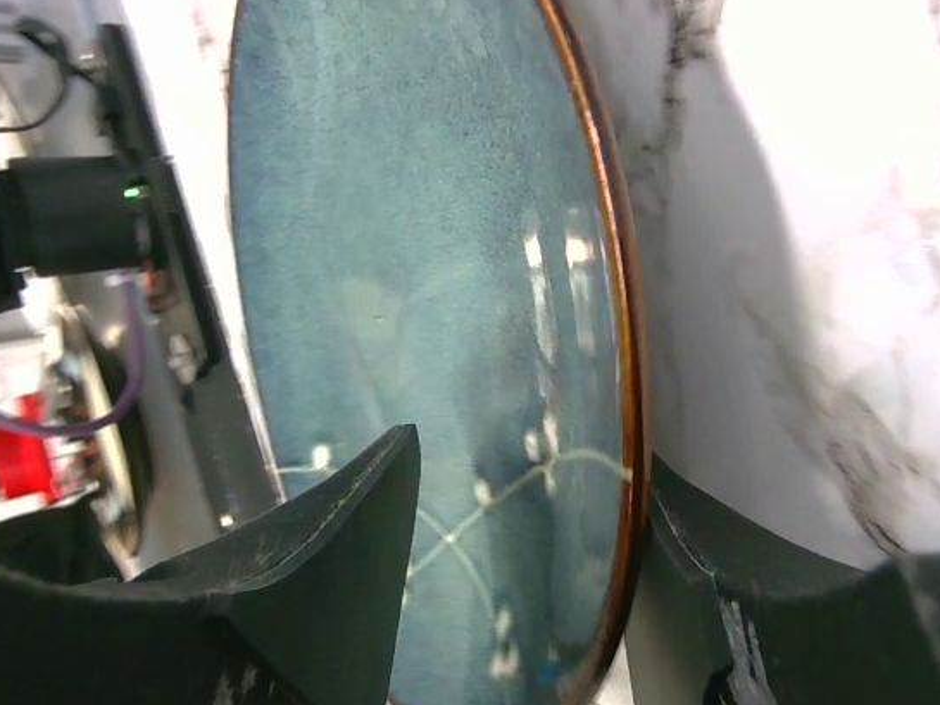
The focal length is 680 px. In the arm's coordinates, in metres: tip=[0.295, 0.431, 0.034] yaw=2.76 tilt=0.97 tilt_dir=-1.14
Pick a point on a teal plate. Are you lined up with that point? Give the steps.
Teal plate: at (435, 240)
Spot straight below the gripper: (545, 428)
Offset right in the image ~ -0.042 m
Offset up in the image ~ 0.040 m
Image right, in the arm's axes = (cos(yaw), sin(yaw)) = (cos(2.76), sin(2.76)) = (-0.928, 0.372)
Image up, in the arm's axes = (-sin(yaw), cos(yaw)) = (-0.372, -0.928)
Move = offset right * image right + offset up * image up = -0.042 * (-0.928, 0.372) + 0.040 * (-0.372, -0.928) = (0.024, -0.053) m
New position = tip + move = (0.295, 0.431) + (0.024, -0.053) = (0.319, 0.378) m
Length of the move = sqrt(0.024**2 + (-0.053)**2) = 0.058 m
Lined up (within 0.02 m)? 0.058 >= 0.02, so no
